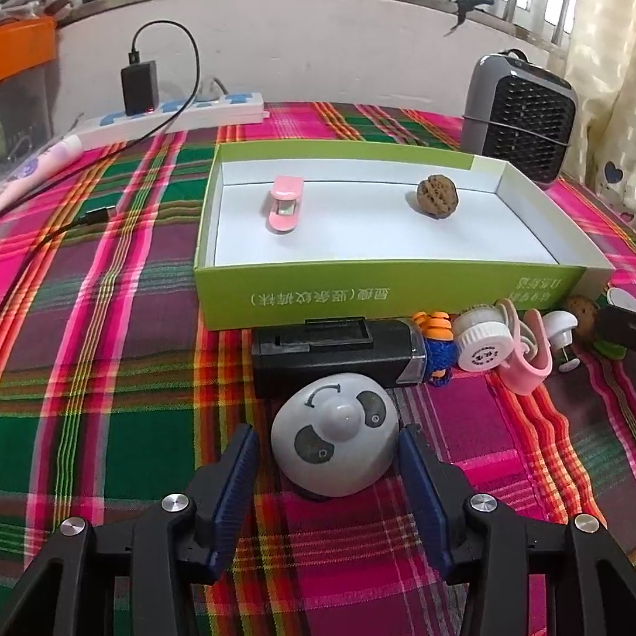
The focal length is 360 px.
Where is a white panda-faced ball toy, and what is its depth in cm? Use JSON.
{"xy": [333, 436], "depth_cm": 10.8}
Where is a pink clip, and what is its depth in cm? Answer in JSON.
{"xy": [288, 188], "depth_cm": 19.6}
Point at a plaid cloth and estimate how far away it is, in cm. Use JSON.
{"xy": [330, 605], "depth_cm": 9.0}
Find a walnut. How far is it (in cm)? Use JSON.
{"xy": [437, 196], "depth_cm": 21.8}
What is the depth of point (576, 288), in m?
0.176
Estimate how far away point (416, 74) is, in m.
0.481
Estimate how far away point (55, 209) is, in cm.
22.0
